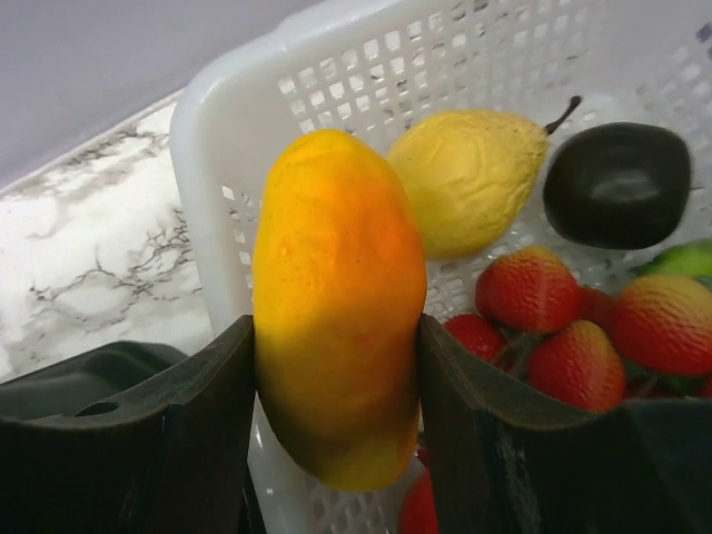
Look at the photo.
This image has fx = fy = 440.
Tell me which of the orange-yellow fruit @ (339, 312) and the white basket @ (334, 67) is more distant from the lens.
Looking at the orange-yellow fruit @ (339, 312) and the white basket @ (334, 67), the one further back is the white basket.
Please tell me the depth of the surface at (434, 261) as seen from the camera.
The surface at (434, 261) has a depth from the camera of 257 mm.
What's the distance to the surface at (102, 473) from the camera position?
The surface at (102, 473) has a depth from the camera of 56 mm.
Give me the direct distance from the orange-yellow fruit @ (339, 312) to the white basket @ (334, 67).
The distance of the orange-yellow fruit @ (339, 312) from the white basket @ (334, 67) is about 134 mm.
How far does the surface at (295, 97) lie from the point of view of this shot?
The depth at the surface at (295, 97) is 204 mm.
Find the distance between the surface at (524, 334) and the camera.
Measured from the camera, the surface at (524, 334) is 194 mm away.
